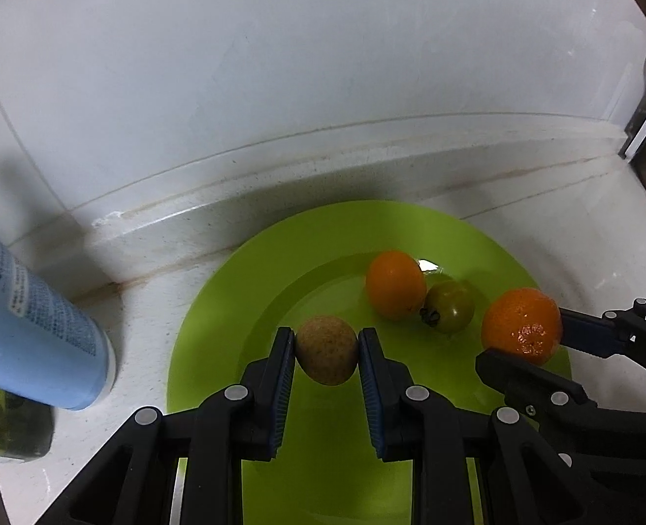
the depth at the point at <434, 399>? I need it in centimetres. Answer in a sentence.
Along the camera's viewing axis, the point at <434, 399> is 7.4 centimetres out.

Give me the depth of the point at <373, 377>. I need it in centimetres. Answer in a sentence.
The distance between the lens and the point at <373, 377> is 8.9 centimetres.

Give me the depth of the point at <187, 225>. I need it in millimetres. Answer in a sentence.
The estimated depth of the point at <187, 225> from the camera is 160 millimetres.

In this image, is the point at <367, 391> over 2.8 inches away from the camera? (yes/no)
yes

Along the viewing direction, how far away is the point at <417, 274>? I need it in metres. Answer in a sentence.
From where the picture was taken, the point at <417, 274> is about 0.148 metres away.

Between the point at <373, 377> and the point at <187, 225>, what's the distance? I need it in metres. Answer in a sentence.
A straight line from the point at <373, 377> to the point at <187, 225> would be 0.130 metres long.

